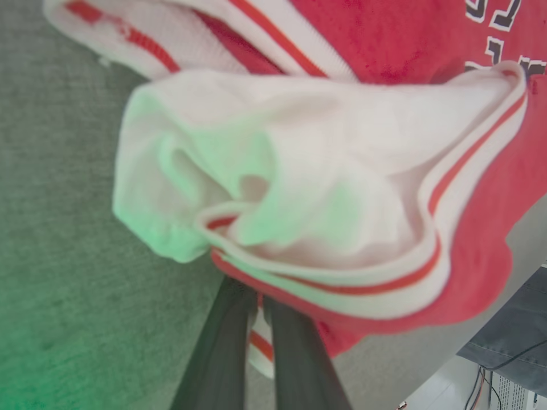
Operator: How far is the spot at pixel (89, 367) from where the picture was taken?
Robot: It's roughly 6.6 cm from the lens.
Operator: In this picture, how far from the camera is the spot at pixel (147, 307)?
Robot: It's about 7.1 cm away.
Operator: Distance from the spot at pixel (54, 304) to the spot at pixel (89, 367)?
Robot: I'd say 1.9 cm.
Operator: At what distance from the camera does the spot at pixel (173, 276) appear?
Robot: That's 7.3 cm.
